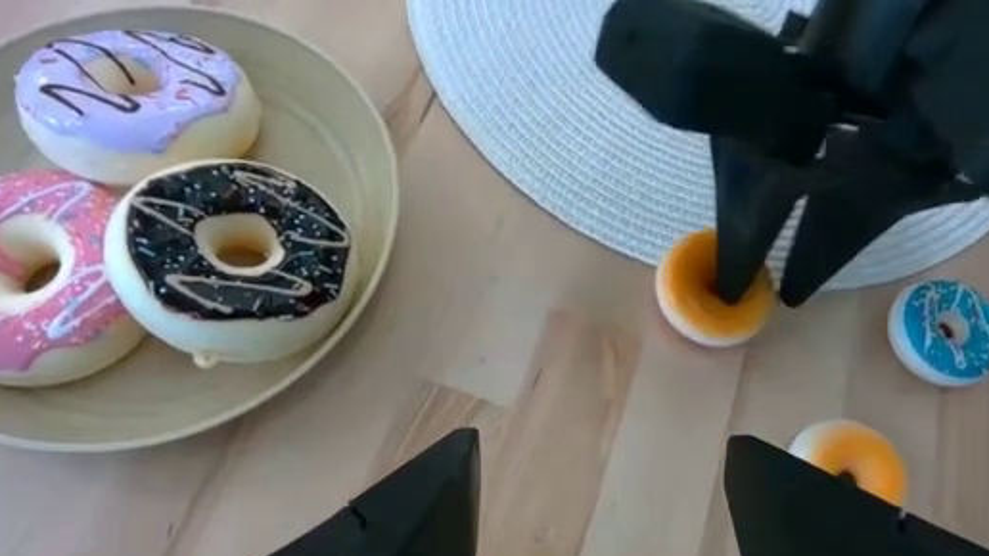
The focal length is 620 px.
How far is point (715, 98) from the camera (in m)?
0.167
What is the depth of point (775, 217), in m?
0.223
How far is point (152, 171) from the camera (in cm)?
22.9
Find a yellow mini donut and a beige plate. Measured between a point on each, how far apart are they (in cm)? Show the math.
Yellow mini donut: at (717, 324), depth ≈ 25.6 cm
Beige plate: at (152, 401), depth ≈ 22.9 cm
Offset in the image plane ≈ 21.9 cm
Depth offset = 25.6 - 22.9 = 2.7 cm
Total distance = sqrt(offset in the image plane^2 + depth offset^2) = sqrt(21.9^2 + 2.7^2) = 22.1 cm
